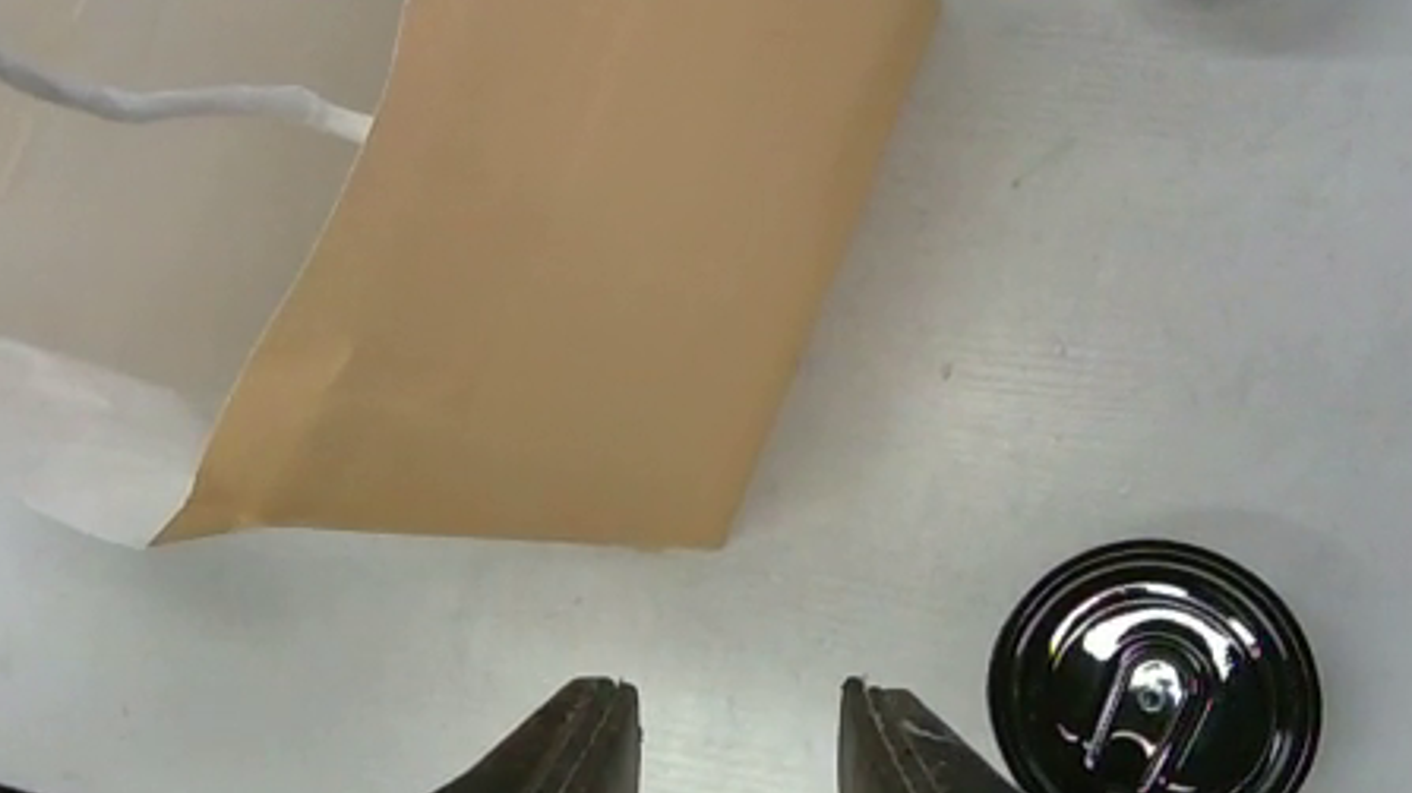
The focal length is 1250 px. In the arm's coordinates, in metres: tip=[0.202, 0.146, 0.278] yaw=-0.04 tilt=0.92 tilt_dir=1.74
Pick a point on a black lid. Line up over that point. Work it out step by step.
Black lid: at (1157, 690)
Spot straight below the gripper: (935, 555)
Offset right in the image ≈ 0.069 m
Offset up in the image ≈ -0.036 m
Image right, in the arm's axes = (cos(yaw), sin(yaw)) = (cos(-0.04), sin(-0.04)) = (0.999, -0.040)
Image up, in the arm's axes = (-sin(yaw), cos(yaw)) = (0.040, 0.999)
Move = offset right * image right + offset up * image up = 0.069 * (0.999, -0.040) + (-0.036) * (0.040, 0.999) = (0.067, -0.039) m
New position = tip + move = (0.202, 0.146) + (0.067, -0.039) = (0.269, 0.107) m
Length of the move = sqrt(0.067^2 + (-0.039)^2) = 0.078 m
Lined up to begin with (within 0.02 m)? 0.078 >= 0.02, so no
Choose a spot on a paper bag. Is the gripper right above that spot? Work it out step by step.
Paper bag: at (516, 317)
Spot straight below the gripper: (935, 555)
Offset right in the image ≈ -0.061 m
Offset up in the image ≈ 0.052 m
Image right, in the arm's axes = (cos(yaw), sin(yaw)) = (cos(-0.04), sin(-0.04)) = (0.999, -0.040)
Image up, in the arm's axes = (-sin(yaw), cos(yaw)) = (0.040, 0.999)
Move = offset right * image right + offset up * image up = -0.061 * (0.999, -0.040) + 0.052 * (0.040, 0.999) = (-0.059, 0.054) m
New position = tip + move = (0.202, 0.146) + (-0.059, 0.054) = (0.143, 0.200) m
Length of the move = sqrt((-0.059)^2 + 0.054^2) = 0.080 m
Lined up (within 0.02 m)? 0.080 >= 0.02, so no
